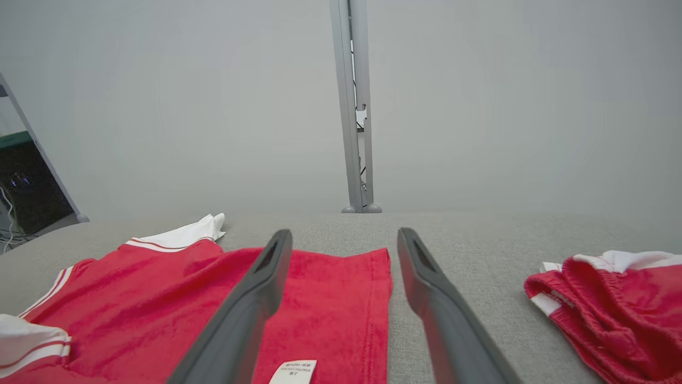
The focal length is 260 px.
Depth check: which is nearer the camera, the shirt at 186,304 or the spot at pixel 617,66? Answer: The shirt at 186,304.
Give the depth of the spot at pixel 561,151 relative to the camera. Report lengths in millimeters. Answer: Maybe 584 mm.
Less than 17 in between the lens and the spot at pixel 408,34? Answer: No
